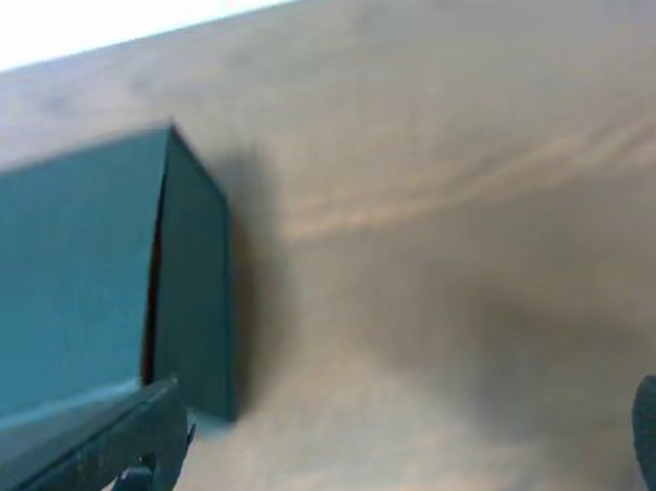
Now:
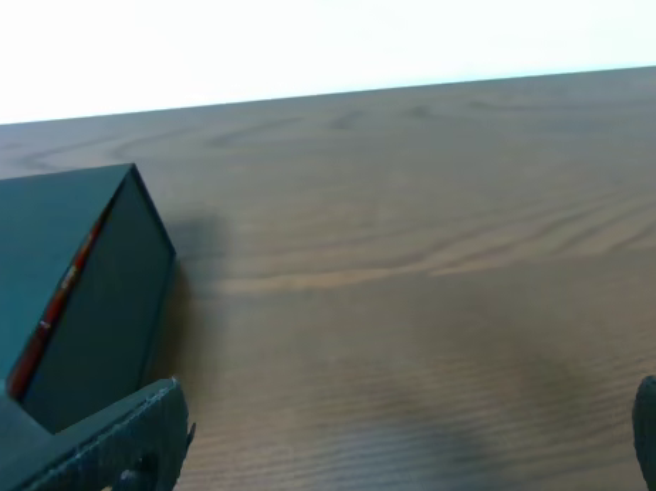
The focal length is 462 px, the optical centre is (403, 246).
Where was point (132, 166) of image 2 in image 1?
[171, 125]
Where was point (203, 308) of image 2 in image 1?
[266, 253]
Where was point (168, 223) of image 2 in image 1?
[214, 169]
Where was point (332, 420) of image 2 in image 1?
[405, 355]
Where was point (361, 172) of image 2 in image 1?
[395, 83]
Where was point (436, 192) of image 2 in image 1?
[477, 101]
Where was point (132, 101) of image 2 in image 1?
[138, 18]
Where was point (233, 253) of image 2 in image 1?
[281, 191]
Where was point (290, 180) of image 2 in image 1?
[322, 101]
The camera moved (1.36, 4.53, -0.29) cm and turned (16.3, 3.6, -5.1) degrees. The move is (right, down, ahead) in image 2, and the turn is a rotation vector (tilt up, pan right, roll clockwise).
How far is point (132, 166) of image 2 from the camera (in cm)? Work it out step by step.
In image 1: (171, 125)
Lens distortion: small
Without the rotation = (171, 125) rotated by (-16.3, -3.6, 5.1) degrees = (149, 236)
Disparity in y = 236 - 166 = 70 px
Pixels from centre = 236 - 246 = -10 px
Depth = (focal length · move down - pixels from centre · move ahead) / disparity = (462 · 4.53 - (-10) · (-0.29)) / 70 = (2092.86 - 2.9) / 70 = 2089.96 / 70 = 29.9 cm
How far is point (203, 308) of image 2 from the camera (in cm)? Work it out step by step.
In image 1: (266, 253)
Lens distortion: small
Without the rotation = (266, 253) rotated by (-16.3, -3.6, 5.1) degrees = (221, 375)
Disparity in y = 375 - 308 = 67 px
Pixels from centre = 375 - 246 = 129 px
Depth = (focal length · move down - pixels from centre · move ahead) / disparity = (462 · 4.53 - 129 · (-0.29)) / 67 = (2092.86 - (-37.41)) / 67 = 2130.27 / 67 = 31.8 cm
